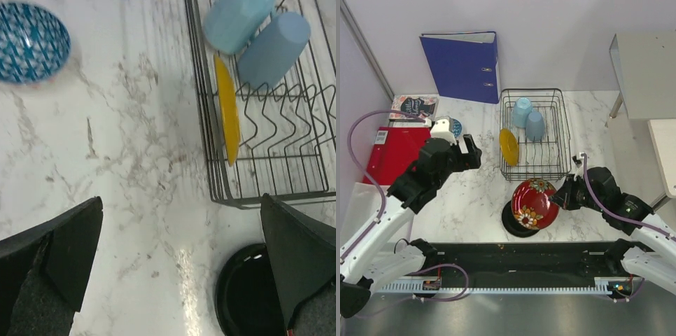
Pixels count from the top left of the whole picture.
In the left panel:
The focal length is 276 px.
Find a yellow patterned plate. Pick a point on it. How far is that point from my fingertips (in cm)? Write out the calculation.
Where the fingertips would meet: at (180, 203), depth ≈ 14.9 cm
Yellow patterned plate: at (227, 115), depth ≈ 30.8 cm
Ahead = object depth - fingertip depth = 30.8 - 14.9 = 15.9 cm
Right of the fingertips ≈ 5.0 cm
Down from the fingertips ≈ -7.8 cm
Total distance = √(ahead² + right² + down²) = √(15.9² + 5.0² + (-7.8)²) = 18.4 cm
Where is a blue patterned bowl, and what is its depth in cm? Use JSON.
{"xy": [16, 42], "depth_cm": 37.0}
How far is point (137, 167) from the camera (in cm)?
39.7
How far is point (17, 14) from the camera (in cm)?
35.6
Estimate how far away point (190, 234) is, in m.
0.395
